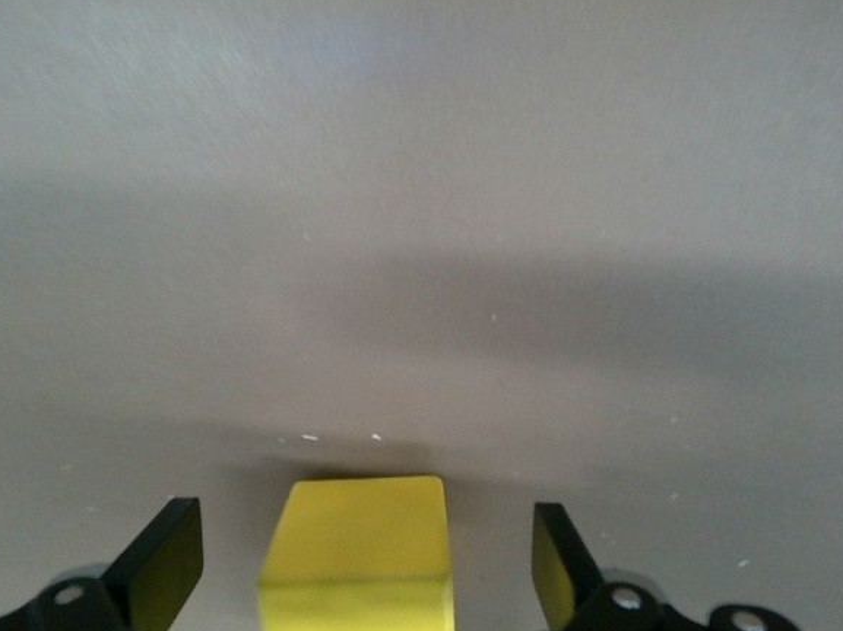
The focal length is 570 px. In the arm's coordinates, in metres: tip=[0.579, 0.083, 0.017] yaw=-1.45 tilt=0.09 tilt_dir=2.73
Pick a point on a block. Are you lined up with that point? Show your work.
Block: pixel (360, 570)
Where the gripper would land: (372, 516)
Gap right in the image ~ 0.000 m
Gap up in the image ~ -0.002 m
Image right, in the arm's axes = (cos(yaw), sin(yaw)) = (cos(-1.45), sin(-1.45)) = (0.121, -0.993)
Image up, in the arm's axes = (-sin(yaw), cos(yaw)) = (0.993, 0.121)
Move = gap right * image right + gap up * image up = 0.000 * (0.121, -0.993) + (-0.002) * (0.993, 0.121) = (-0.002, 0.000) m
New position = tip + move = (0.579, 0.083) + (-0.002, 0.000) = (0.577, 0.083) m
Distance to move = sqrt((-0.002)**2 + 0.000**2) = 0.002 m
Lined up (within 0.02 m)? 0.002 < 0.02, so yes
